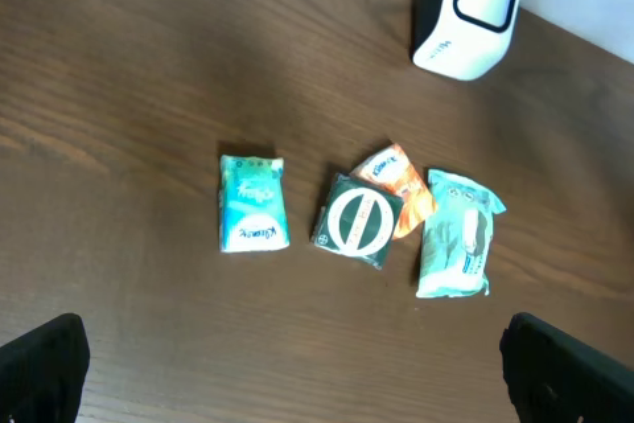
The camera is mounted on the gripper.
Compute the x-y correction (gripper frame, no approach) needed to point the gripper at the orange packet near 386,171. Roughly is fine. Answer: Right 9 cm, down 9 cm.
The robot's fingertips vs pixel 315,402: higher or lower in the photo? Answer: Higher.
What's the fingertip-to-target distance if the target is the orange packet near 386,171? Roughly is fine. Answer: 31 cm.
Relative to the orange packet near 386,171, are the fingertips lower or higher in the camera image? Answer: Lower.
